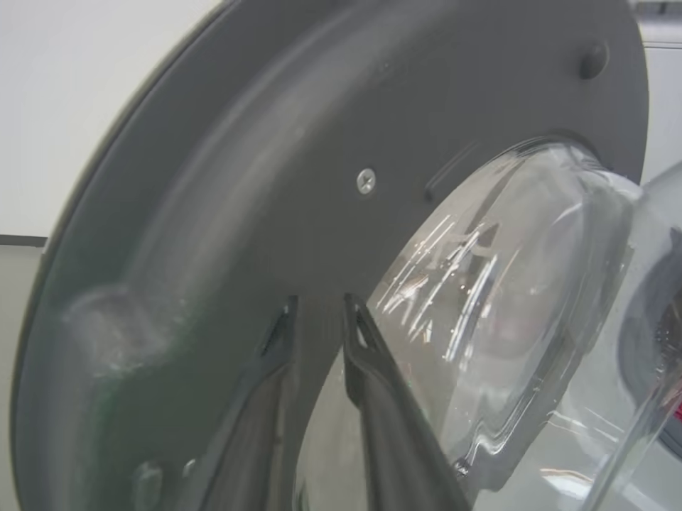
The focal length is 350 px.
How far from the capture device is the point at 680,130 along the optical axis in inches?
12.93

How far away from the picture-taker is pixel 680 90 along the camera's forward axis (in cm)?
32.6

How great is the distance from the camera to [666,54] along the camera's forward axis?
32.7 cm

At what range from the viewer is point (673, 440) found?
1.310 ft
